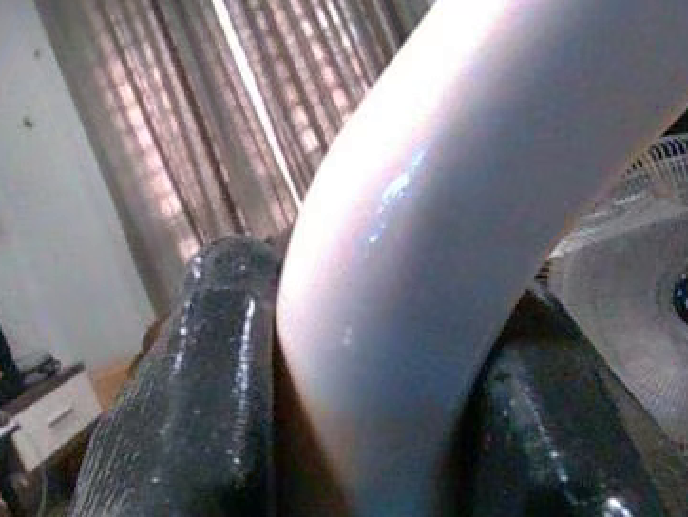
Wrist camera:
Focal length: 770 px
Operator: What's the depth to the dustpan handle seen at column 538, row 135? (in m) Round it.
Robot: That's 0.06m.
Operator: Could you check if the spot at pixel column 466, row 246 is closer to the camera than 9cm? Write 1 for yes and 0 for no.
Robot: 1
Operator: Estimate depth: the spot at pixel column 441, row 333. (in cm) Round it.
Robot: The spot at pixel column 441, row 333 sits about 7cm away.
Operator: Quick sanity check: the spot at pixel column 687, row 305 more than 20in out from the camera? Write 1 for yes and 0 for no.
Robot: 1
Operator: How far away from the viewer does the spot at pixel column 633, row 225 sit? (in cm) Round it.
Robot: Roughly 106cm.
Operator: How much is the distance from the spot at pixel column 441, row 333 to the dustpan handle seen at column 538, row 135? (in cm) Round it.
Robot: roughly 2cm
